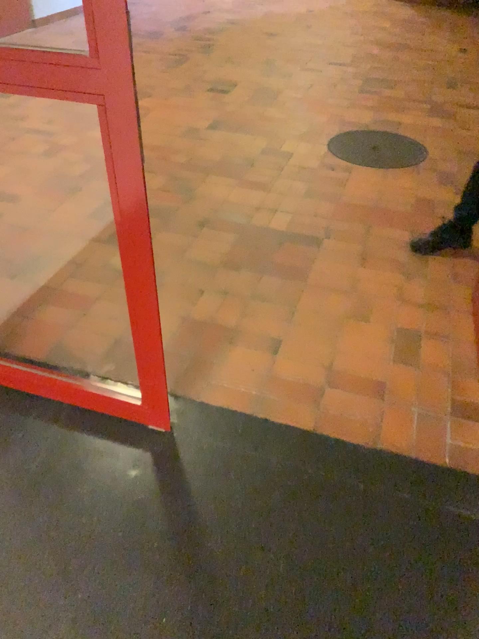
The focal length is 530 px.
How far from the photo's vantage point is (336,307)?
2.23 metres

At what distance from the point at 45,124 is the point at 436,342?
1757 mm

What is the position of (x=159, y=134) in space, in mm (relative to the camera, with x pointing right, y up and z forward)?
(-566, 1278, 3840)

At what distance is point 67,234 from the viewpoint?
7.98 ft

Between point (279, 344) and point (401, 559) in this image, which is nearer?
point (401, 559)

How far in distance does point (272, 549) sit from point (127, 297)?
2.51ft

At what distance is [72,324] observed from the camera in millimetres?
2117

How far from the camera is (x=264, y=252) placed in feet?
8.43

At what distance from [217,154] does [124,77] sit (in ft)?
8.39

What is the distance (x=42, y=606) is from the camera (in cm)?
130

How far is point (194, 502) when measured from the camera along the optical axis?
1523 millimetres

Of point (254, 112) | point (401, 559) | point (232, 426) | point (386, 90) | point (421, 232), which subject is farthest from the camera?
point (386, 90)

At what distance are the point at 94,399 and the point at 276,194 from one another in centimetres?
180

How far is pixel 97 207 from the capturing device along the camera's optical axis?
2.66m

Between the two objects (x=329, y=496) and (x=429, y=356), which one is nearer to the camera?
(x=329, y=496)

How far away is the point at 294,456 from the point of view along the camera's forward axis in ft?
5.39

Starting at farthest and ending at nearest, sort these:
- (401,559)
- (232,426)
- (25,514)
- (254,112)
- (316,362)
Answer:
(254,112) > (316,362) > (232,426) > (25,514) > (401,559)

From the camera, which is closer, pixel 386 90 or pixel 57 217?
pixel 57 217

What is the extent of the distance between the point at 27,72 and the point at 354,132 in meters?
3.18

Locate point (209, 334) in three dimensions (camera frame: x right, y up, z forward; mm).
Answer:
(-113, -85, 2086)

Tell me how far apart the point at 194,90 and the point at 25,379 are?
3.71 m

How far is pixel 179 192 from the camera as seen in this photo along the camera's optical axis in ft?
10.1

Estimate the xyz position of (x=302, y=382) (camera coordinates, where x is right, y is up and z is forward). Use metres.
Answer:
(0.22, -0.25, 1.89)
